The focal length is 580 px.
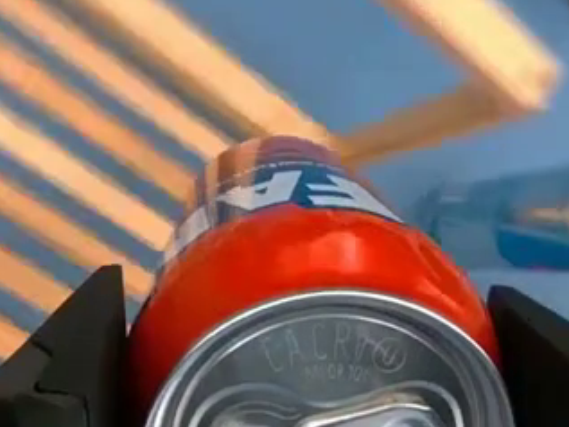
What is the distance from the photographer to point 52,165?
280mm

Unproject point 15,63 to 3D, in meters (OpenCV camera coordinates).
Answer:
(-0.130, -0.072, 0.277)

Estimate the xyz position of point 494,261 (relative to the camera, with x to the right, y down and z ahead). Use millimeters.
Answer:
(116, 26, 325)

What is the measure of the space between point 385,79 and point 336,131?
0.05 m

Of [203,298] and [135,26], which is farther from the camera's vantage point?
[135,26]

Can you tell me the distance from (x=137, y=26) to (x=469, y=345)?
255mm

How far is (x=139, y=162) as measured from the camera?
29.6 cm

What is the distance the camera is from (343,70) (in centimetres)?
35.2

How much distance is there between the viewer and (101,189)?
28.8 cm

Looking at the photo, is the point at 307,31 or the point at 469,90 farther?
the point at 307,31

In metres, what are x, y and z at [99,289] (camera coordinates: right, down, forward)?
(-0.030, 0.012, 0.093)

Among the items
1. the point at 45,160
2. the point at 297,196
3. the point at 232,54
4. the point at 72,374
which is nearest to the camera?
the point at 72,374

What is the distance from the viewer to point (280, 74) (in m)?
0.33

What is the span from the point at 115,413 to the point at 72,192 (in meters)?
0.22

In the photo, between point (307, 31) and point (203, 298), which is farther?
point (307, 31)

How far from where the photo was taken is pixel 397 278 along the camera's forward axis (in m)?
0.08

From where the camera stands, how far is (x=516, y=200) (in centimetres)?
30.0

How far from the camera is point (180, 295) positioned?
0.278ft

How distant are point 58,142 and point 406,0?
0.18 m

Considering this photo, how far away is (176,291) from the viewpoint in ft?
0.28

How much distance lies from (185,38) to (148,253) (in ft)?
0.37

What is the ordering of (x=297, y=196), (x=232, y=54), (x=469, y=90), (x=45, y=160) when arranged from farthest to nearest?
(x=232, y=54) > (x=45, y=160) > (x=469, y=90) > (x=297, y=196)
